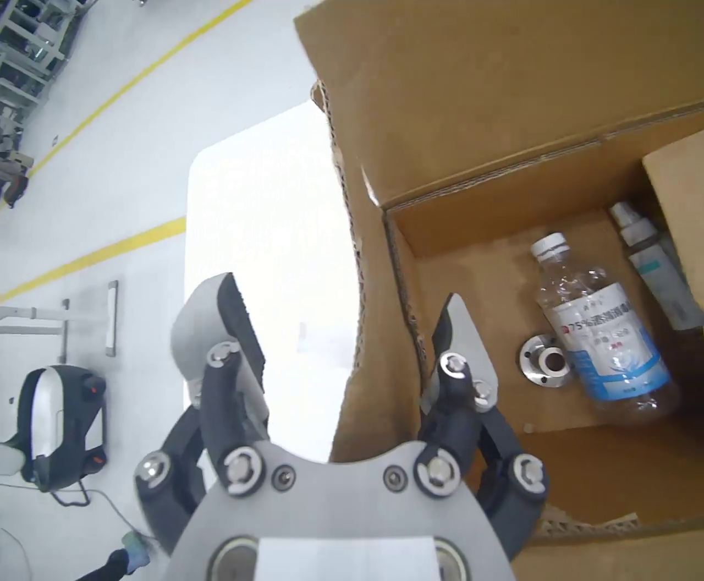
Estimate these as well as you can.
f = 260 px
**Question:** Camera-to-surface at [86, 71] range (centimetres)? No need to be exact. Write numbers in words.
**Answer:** Two hundred thirty-seven centimetres

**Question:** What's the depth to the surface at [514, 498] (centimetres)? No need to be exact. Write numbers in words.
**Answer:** Six centimetres

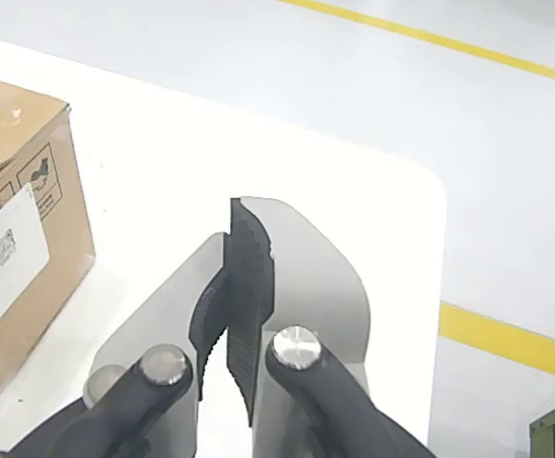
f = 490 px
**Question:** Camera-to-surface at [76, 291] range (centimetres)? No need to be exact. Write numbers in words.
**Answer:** Forty centimetres

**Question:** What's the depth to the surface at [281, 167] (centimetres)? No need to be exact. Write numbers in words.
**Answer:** Fifty-four centimetres

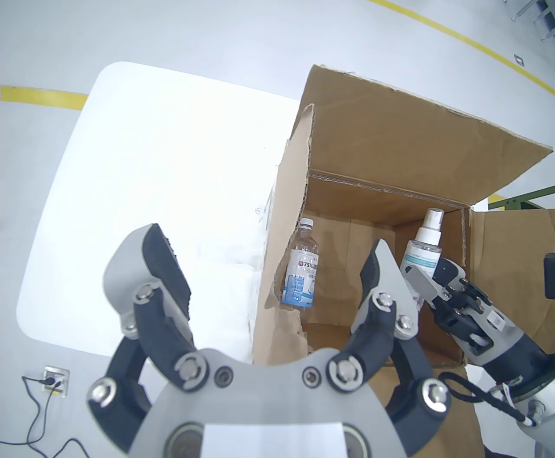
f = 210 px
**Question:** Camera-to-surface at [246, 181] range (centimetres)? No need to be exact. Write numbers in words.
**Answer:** Forty-three centimetres

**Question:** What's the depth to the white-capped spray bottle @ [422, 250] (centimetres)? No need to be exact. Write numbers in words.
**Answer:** Twenty-seven centimetres

